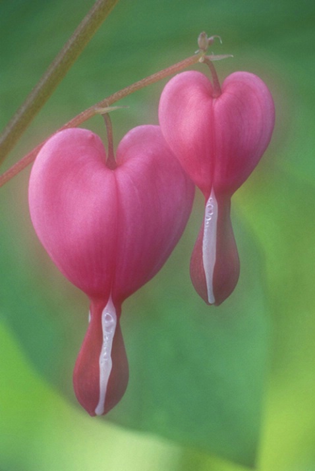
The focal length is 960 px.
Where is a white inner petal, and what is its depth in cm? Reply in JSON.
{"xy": [105, 352], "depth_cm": 11.2}
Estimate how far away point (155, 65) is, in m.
0.118
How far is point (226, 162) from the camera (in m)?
0.111
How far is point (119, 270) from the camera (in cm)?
10.9
